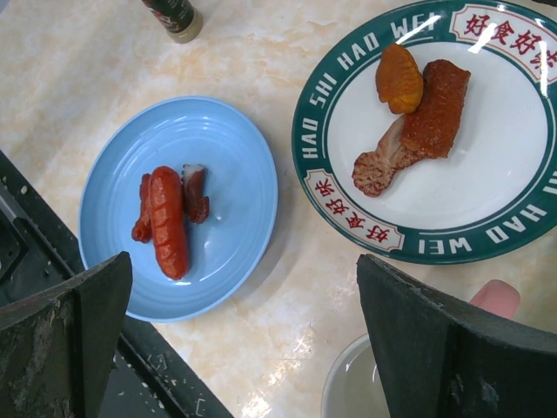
1. Tell me the sideways distance I'd have to cover to line up with the blue plate at [190, 131]. Roughly is fine.
Left 55 millimeters.
2. Is the tool tip left of the black-lidded jar?
No.
3. What distance along the pointing axis separates the jaws from the blue plate at [190, 131]? Roughly is fine.
206 millimeters.
4. Quick check: fingertips to the black-lidded jar, along the approach axis, how far? Roughly is fine.
303 millimeters.
5. Is the green-rimmed plate at [469, 204] leftwards compared to the claw?
No.
6. gripper pushed 140 millimeters where it points... still short of the green-rimmed plate at [469, 204]?
No.
